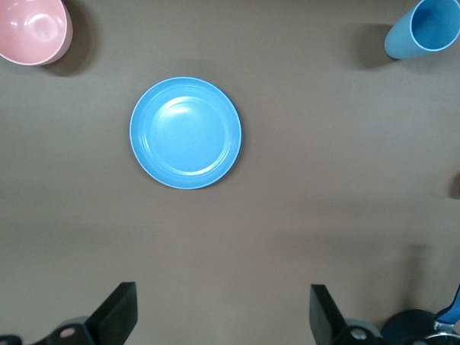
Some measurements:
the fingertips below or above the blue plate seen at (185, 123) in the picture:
below
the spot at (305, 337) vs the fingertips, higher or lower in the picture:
lower
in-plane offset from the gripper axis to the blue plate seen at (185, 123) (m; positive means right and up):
[-0.096, 0.125]
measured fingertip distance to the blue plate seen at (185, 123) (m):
0.424
